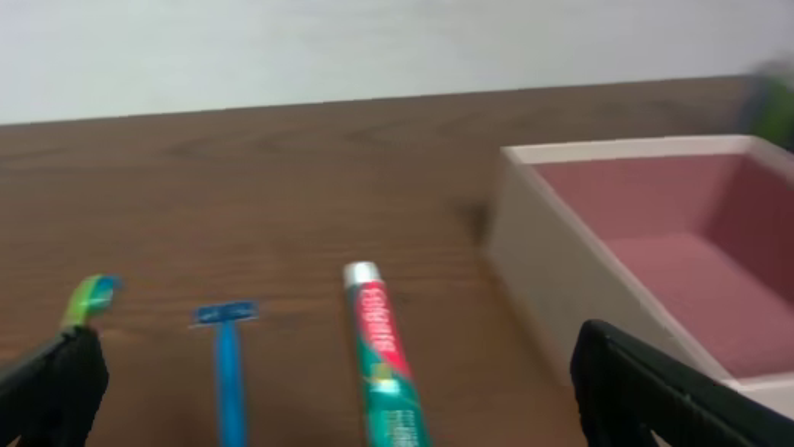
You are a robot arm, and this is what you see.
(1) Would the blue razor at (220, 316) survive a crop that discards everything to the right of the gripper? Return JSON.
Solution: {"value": "yes"}
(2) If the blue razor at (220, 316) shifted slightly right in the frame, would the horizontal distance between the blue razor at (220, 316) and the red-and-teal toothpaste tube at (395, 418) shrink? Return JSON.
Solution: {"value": "yes"}
